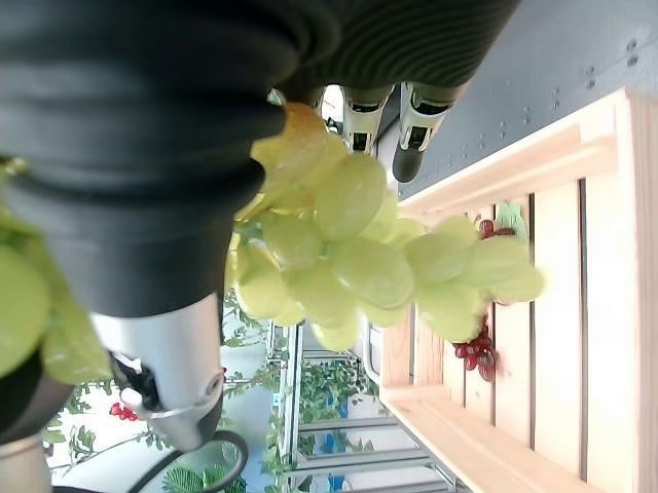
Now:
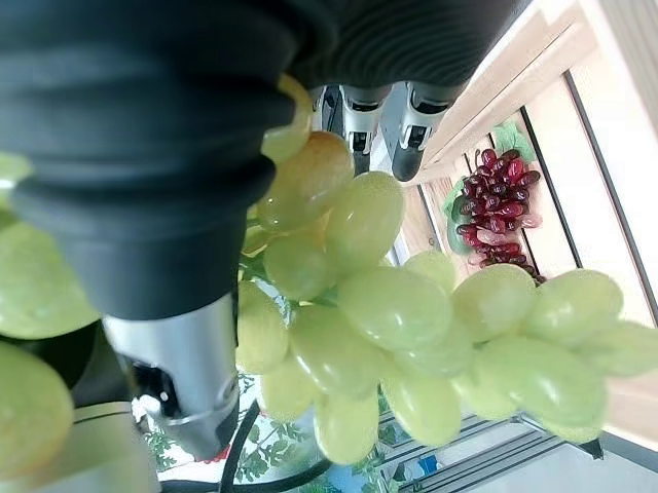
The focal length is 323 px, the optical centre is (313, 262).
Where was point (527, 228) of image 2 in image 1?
[498, 304]
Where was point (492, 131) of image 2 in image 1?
[498, 204]
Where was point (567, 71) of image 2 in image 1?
[582, 178]
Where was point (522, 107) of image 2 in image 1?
[532, 194]
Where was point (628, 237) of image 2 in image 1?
[582, 347]
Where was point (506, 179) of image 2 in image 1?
hidden
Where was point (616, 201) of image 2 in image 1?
[582, 311]
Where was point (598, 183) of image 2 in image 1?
[573, 289]
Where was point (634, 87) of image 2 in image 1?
[633, 231]
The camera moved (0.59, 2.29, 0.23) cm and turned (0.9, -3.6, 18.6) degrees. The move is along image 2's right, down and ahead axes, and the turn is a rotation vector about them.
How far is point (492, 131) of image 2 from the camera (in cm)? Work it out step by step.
In image 1: (498, 204)
Lens distortion: small
Without the rotation = (498, 204) rotated by (-0.9, 3.6, -18.6) degrees = (496, 146)
Parallax in y = 146 - 131 = 15 px
Pixels from centre = 146 - 262 = -116 px
Depth = (focal length * move down - pixels from centre * move ahead) / parallax = (323 * 2.29 - (-116) * 0.23) / 15 = (739.67 - (-26.68)) / 15 = 766.35 / 15 = 51.1 cm
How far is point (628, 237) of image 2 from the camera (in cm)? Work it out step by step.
In image 1: (582, 347)
Lens distortion: small
Without the rotation = (582, 347) rotated by (-0.9, 3.6, -18.6) degrees = (634, 258)
Parallax in y = 258 - 237 = 21 px
Pixels from centre = 258 - 262 = -4 px
Depth = (focal length * move down - pixels from centre * move ahead) / parallax = (323 * 2.29 - (-4) * 0.23) / 21 = (739.67 - (-0.92)) / 21 = 740.59 / 21 = 35.3 cm
